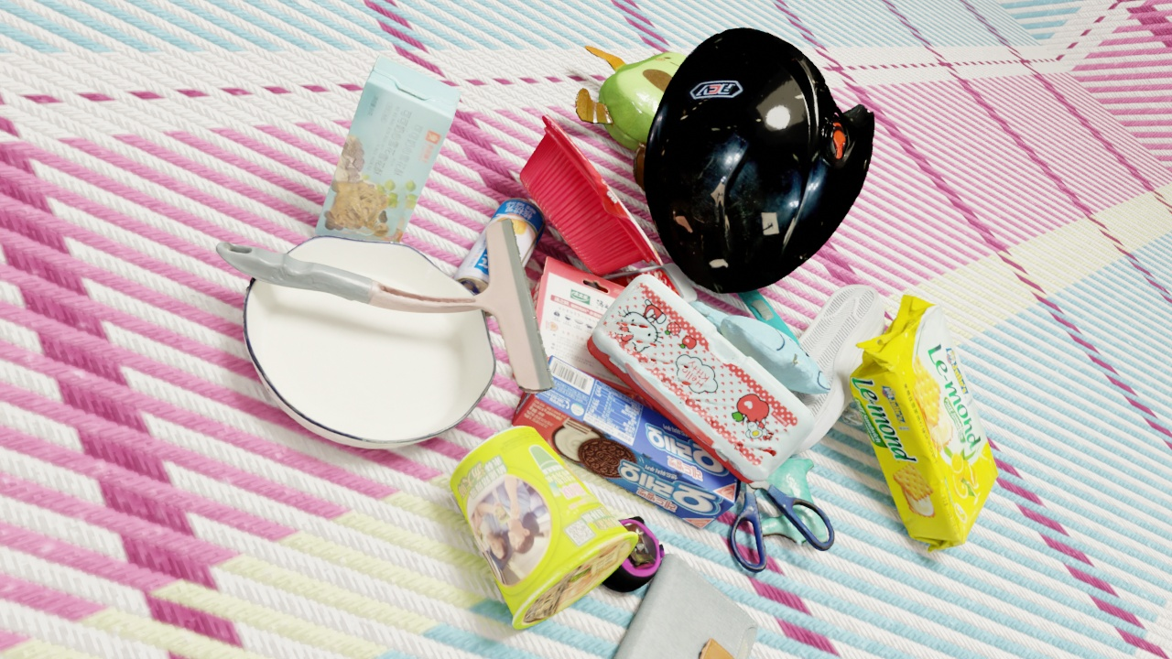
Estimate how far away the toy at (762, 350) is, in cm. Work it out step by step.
Endpoints: (699, 301), (817, 394)
Physical size ≈ 15.6 cm
Apparent size = √((817 − 699)² + (394 − 301)²) = 150 px
Focal length ≈ 840 px
Distance = focal length × physical size ÷ apparent size = 840 × 15.6 ÷ 150 = 87.4 cm
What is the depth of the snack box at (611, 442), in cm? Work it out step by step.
Endpoints: (523, 395), (730, 508)
Physical size ≈ 21.1 cm
Apparent size = √((730 − 523)² + (508 − 395)²) = 236 px
Distance = focal length × physical size ÷ apparent size = 840 × 21.1 ÷ 236 = 75.1 cm
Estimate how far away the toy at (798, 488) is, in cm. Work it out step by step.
Endpoints: (798, 455), (798, 545)
Physical size ≈ 8.8 cm
Apparent size = 545 − 455 = 90 px
Distance = focal length × physical size ÷ apparent size = 840 × 8.8 ÷ 90 = 82.1 cm
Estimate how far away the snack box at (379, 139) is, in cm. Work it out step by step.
Endpoints: (419, 71), (361, 239)
Physical size ≈ 15.6 cm
Apparent size = √((419 − 361)² + (239 − 71)²) = 178 px
Distance = focal length × physical size ÷ apparent size = 840 × 15.6 ÷ 178 = 73.6 cm
